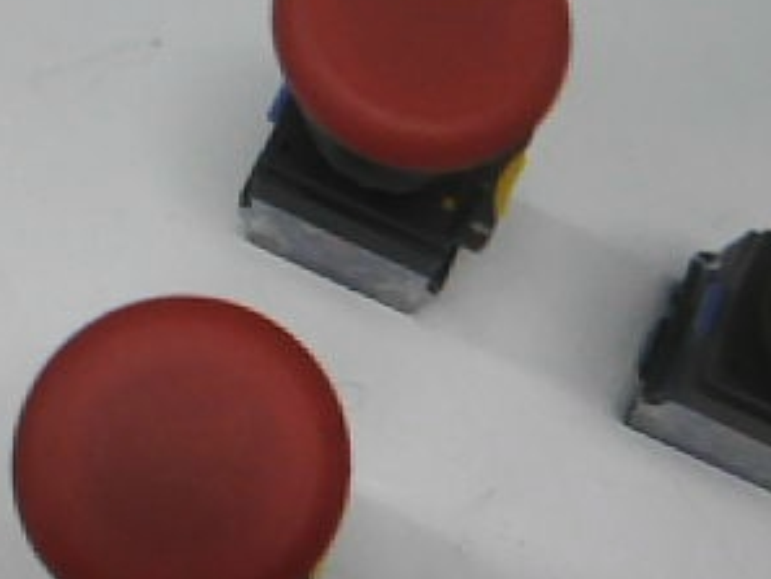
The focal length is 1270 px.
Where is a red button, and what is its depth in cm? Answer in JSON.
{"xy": [183, 460], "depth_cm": 14.4}
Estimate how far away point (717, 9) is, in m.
0.249
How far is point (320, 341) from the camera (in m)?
0.226
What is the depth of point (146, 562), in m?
0.141
